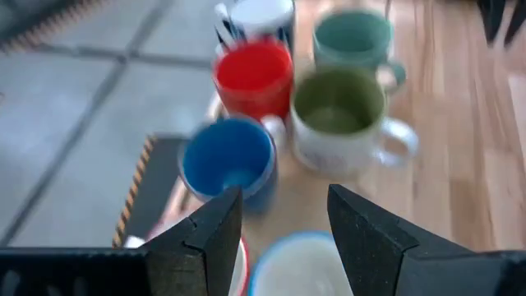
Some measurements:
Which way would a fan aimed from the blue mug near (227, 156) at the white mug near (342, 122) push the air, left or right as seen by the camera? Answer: right
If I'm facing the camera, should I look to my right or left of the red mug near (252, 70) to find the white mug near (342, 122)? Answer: left
